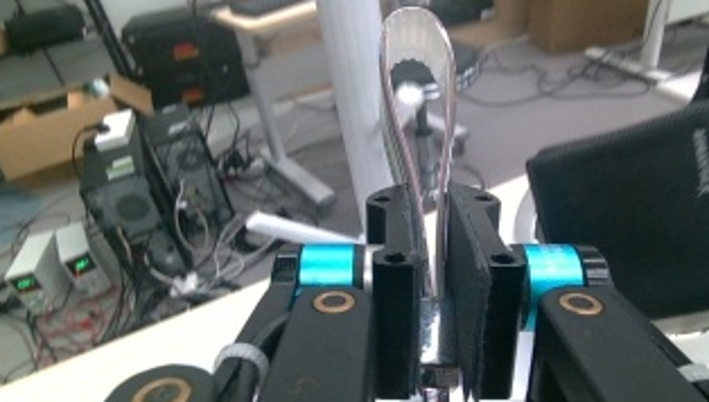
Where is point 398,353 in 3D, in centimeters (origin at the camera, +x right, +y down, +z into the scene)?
(0.8, 2.6, 8.2)

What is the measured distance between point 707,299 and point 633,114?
1.799m

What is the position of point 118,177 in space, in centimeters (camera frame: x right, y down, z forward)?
(-60.7, -6.0, 130.2)

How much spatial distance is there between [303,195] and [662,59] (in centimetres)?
166.7

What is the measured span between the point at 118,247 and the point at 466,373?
1.454 m

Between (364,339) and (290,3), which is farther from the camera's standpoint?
(290,3)

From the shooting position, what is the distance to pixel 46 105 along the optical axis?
224.1 centimetres

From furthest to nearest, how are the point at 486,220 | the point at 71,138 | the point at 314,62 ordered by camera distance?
1. the point at 71,138
2. the point at 314,62
3. the point at 486,220

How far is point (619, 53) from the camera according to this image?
7.126 feet

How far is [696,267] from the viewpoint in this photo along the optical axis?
242 mm

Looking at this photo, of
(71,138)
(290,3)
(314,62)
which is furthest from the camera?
(71,138)

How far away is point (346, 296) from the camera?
0.233ft

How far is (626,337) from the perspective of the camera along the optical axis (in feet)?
0.192

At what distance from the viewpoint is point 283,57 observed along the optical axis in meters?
1.647

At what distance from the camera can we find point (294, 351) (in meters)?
0.061

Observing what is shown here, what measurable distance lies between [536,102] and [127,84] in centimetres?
182.4

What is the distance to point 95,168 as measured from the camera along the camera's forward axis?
1373 millimetres

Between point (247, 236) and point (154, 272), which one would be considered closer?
point (154, 272)

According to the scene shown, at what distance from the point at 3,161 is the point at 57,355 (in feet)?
3.532

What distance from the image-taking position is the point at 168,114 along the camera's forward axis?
5.484 ft

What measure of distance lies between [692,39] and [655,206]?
252.7cm

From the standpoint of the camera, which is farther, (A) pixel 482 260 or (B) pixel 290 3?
(B) pixel 290 3

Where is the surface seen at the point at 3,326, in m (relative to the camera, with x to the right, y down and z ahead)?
(-1.029, 0.370, 1.475)
